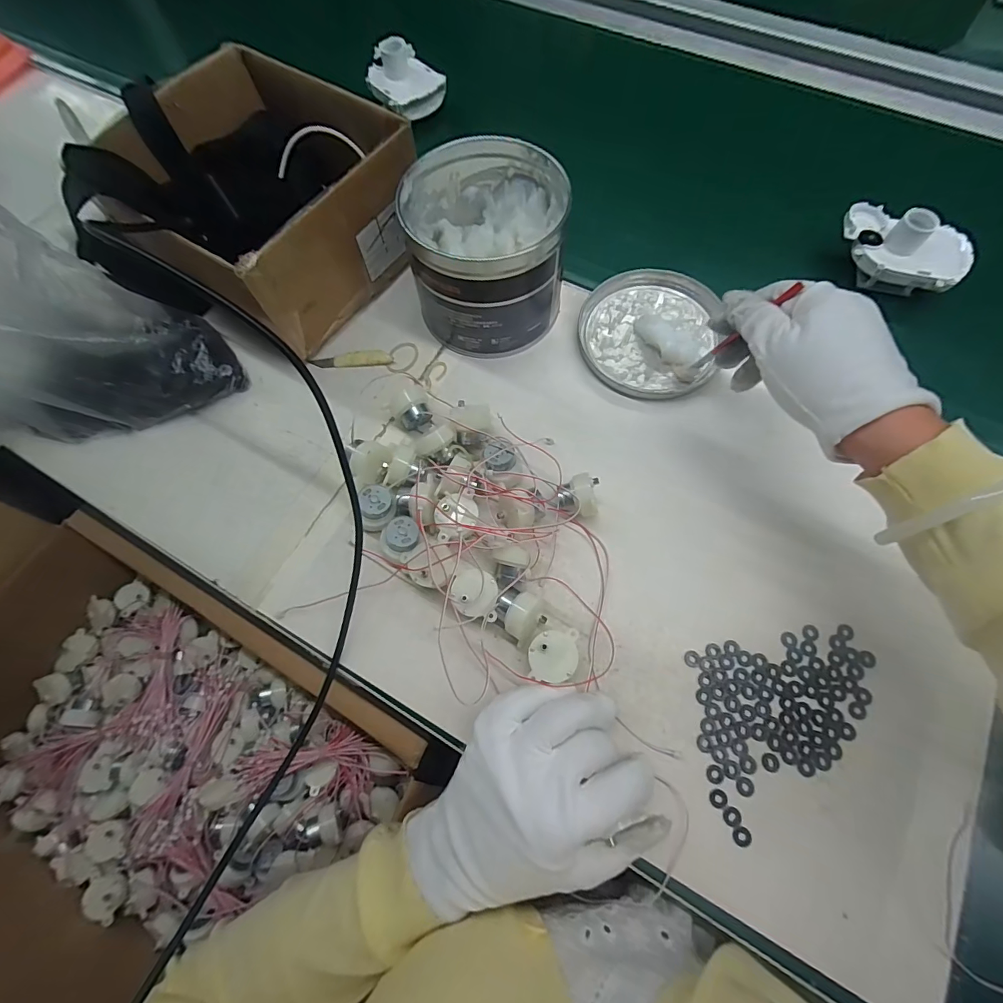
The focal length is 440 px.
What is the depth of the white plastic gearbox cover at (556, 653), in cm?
29.7
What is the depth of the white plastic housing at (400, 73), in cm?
49.9
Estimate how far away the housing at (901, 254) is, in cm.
39.6
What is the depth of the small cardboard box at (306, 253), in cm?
39.7
